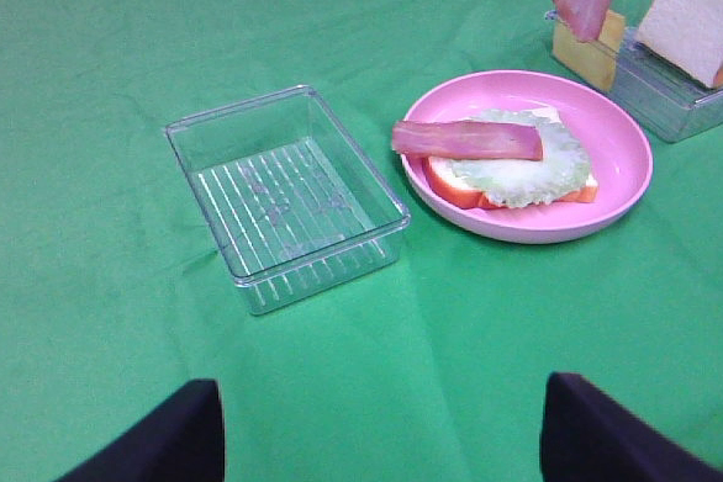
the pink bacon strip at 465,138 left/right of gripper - right
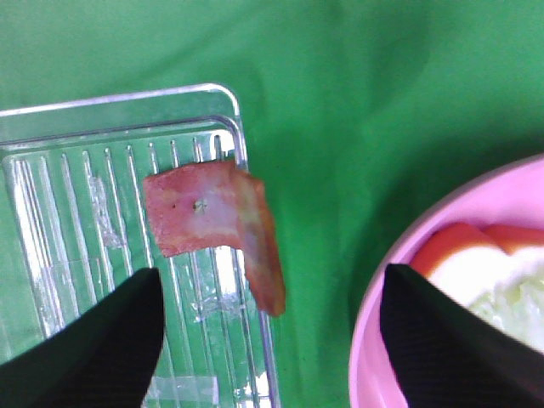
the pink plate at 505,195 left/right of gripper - right
